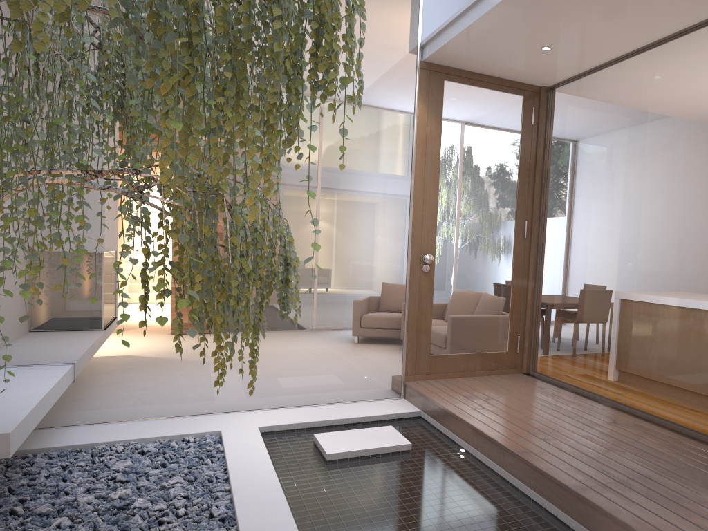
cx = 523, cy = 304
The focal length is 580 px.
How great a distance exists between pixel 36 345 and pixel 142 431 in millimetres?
786

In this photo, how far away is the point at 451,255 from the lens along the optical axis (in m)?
4.69

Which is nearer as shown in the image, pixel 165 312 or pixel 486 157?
pixel 165 312

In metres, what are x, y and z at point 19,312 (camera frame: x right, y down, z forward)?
(-2.90, 0.05, 3.38)

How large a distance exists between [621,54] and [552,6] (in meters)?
0.90

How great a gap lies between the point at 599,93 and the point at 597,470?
111 inches

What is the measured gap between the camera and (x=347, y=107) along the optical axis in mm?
4171

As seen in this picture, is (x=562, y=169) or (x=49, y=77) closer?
(x=49, y=77)

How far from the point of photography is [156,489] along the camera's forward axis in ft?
9.18

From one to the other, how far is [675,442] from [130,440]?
3.16 metres

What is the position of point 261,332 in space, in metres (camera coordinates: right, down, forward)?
(-0.98, 0.10, 2.22)

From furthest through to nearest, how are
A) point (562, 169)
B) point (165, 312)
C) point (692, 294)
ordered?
point (562, 169) > point (165, 312) > point (692, 294)

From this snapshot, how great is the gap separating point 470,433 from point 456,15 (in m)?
2.69

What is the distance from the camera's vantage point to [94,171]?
4.44 feet

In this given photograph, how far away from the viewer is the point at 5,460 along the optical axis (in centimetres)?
308

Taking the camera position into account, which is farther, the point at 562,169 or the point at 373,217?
the point at 562,169

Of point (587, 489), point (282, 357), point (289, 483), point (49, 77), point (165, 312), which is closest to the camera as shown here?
point (49, 77)

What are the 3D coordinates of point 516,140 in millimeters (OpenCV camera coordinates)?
(-39, -1375, 4871)

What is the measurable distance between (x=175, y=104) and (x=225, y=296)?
37.6 inches

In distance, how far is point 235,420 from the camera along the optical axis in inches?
152

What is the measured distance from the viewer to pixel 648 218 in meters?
3.85

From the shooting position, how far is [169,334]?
3.77 m

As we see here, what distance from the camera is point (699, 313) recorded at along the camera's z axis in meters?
3.46
